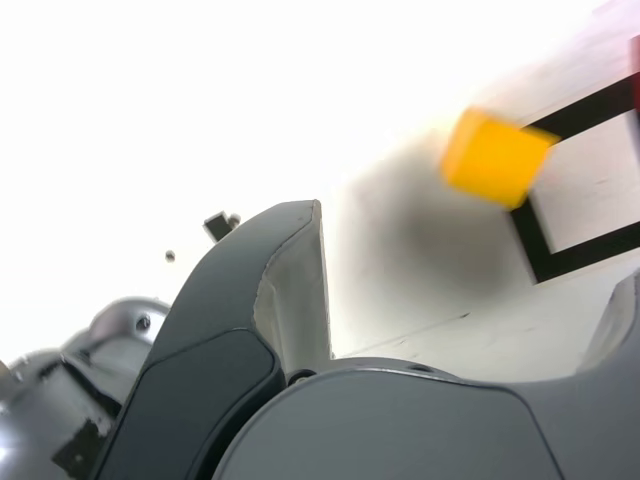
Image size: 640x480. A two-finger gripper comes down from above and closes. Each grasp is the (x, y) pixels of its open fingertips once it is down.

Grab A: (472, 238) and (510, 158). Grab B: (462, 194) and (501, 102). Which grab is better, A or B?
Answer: B

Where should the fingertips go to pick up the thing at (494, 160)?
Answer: [[463, 194], [509, 107]]

